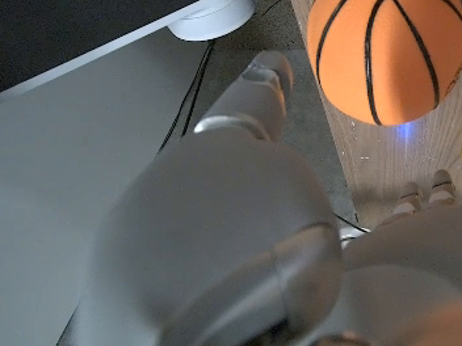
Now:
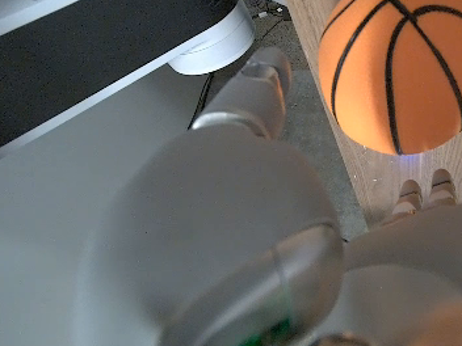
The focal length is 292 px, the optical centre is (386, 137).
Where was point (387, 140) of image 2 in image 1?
[366, 109]
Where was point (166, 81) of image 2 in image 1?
[165, 45]
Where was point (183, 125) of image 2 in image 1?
[181, 91]
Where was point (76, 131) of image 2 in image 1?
[73, 90]
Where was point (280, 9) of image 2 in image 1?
out of view
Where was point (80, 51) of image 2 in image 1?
[81, 6]
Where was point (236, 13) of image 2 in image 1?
out of view
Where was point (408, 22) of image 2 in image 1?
out of view
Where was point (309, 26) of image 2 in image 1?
out of view
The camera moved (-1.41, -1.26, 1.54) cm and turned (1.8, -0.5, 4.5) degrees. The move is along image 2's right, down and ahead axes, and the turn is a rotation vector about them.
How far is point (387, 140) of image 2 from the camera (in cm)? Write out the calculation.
In image 1: (366, 109)
Lens distortion: small
Corrected for the turn = (366, 109) rotated by (-1.8, 0.5, -4.5) degrees = (367, 120)
Shift in x = 367 - 387 = -20 px
Pixels from centre = 367 - 386 = -19 px
Depth = (focal length × move right - pixels from centre × move ahead) / shift = (292 × (-1.41) - (-19) × 1.54) / (-20) = (-411.72 - (-29.26)) / (-20) = -382.46 / (-20) = 19.1 cm
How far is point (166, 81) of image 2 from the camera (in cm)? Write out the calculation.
In image 1: (165, 45)
Lens distortion: small, but non-square pixels can throw off triangulation
Depth ≈ 117.9 cm
